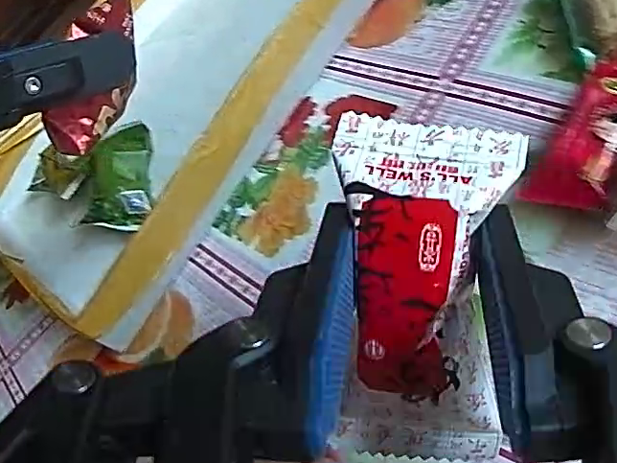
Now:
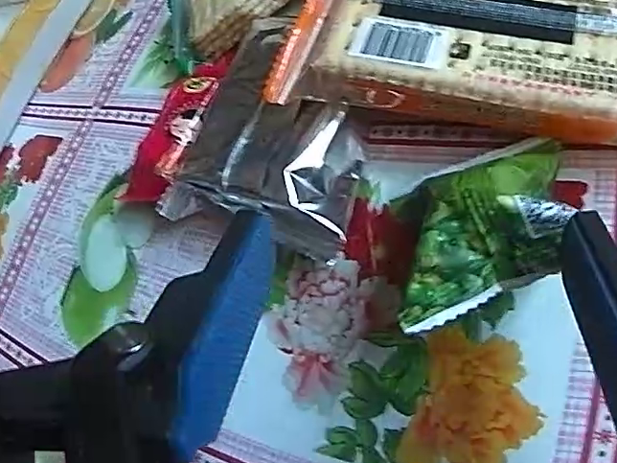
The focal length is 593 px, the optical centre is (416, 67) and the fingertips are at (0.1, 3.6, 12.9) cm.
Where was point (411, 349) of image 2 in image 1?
out of view
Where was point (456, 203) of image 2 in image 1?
out of view
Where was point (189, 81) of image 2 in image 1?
[606, 81]
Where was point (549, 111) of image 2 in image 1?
out of view
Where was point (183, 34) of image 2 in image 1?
[584, 24]
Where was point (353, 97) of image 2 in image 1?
out of view
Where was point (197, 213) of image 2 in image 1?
out of view
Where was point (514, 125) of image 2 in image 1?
out of view
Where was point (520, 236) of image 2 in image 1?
out of view
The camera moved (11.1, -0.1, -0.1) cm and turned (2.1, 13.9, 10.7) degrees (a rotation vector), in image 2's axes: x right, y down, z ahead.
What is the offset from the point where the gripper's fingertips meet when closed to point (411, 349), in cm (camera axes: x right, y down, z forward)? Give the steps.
Same point in image 1: out of view, so can't triangulate
Estimated depth ~ 14.7 cm
Right of the camera ~ -0.1 cm
Down from the camera ~ 7.6 cm
From the fingertips = (right, down, depth) - fingertips = (-0.1, 7.6, 14.7) - (0.1, 3.6, 12.9) = (-0.2, 4.0, 1.8) cm
Between the fingers? no
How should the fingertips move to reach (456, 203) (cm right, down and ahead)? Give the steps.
Same point in image 1: out of view, so can't triangulate
Estimated depth ~ 13.3 cm
Right of the camera = (x - centre x) * depth / focal length = (456 - 416) * 13.3 / 593 = 0.9 cm
Down from the camera = (y - centre y) * depth / focal length = (203 - 67) * 13.3 / 593 = 3.1 cm
From the fingertips = (right, down, depth) - fingertips = (0.9, 3.1, 13.3) - (0.1, 3.6, 12.9) = (0.8, -0.5, 0.4) cm
Between the fingers? yes
